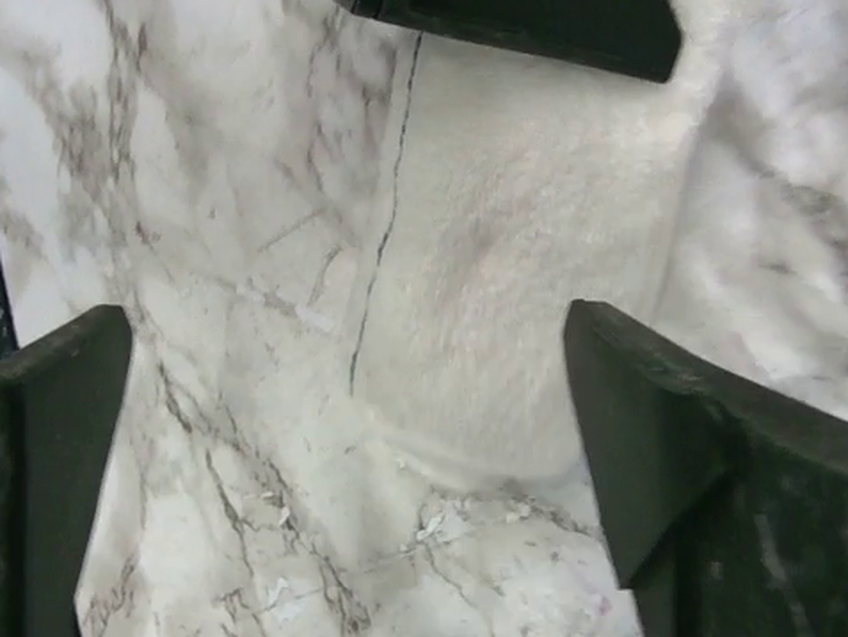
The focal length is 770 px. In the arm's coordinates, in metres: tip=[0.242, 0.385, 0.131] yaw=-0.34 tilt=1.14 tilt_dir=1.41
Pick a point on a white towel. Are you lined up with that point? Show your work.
White towel: at (537, 150)
Where the gripper would land if lowered straight down: (490, 353)
Offset right in the image ≈ 0.029 m
Offset up in the image ≈ 0.049 m
Image right, in the arm's axes = (cos(yaw), sin(yaw)) = (cos(-0.34), sin(-0.34)) = (0.943, -0.333)
Image up, in the arm's axes = (-sin(yaw), cos(yaw)) = (0.333, 0.943)
Move = offset right × image right + offset up × image up = 0.029 × (0.943, -0.333) + 0.049 × (0.333, 0.943) = (0.044, 0.037) m
Target = tip + move = (0.242, 0.385) + (0.044, 0.037) = (0.286, 0.422) m
Length of the move = √(0.044² + 0.037²) = 0.057 m
Lined up (within 0.02 m)? 0.057 ≥ 0.02, so no
